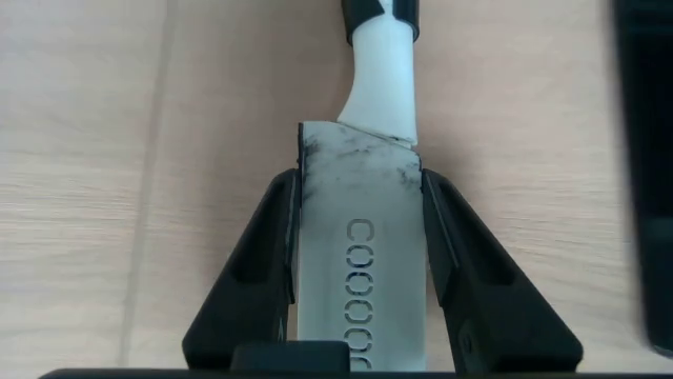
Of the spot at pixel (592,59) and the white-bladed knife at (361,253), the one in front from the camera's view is the white-bladed knife at (361,253).
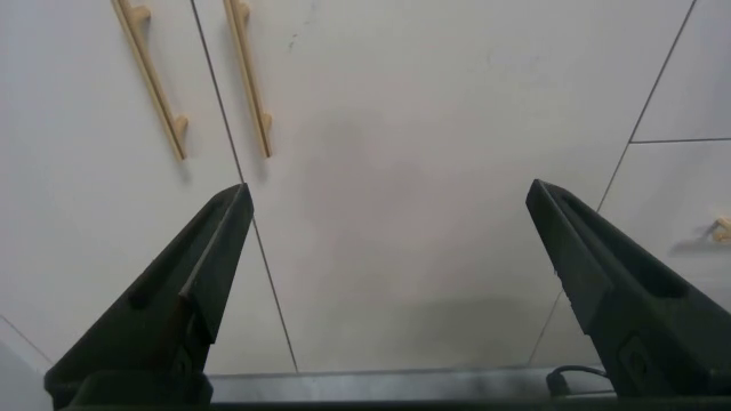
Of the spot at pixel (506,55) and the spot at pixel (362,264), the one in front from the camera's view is the spot at pixel (506,55).
